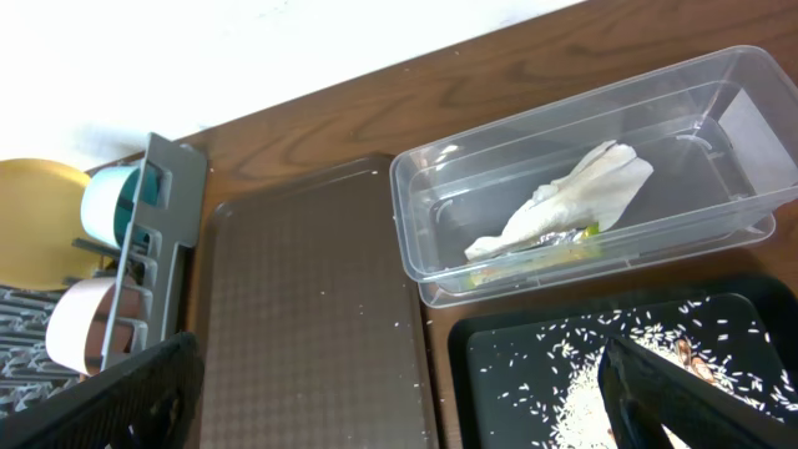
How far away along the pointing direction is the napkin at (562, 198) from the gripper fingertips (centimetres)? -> 29.3
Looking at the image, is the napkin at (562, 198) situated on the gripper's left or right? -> right
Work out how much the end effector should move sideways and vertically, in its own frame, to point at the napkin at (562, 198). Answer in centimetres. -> right by 15.9, down by 6.9
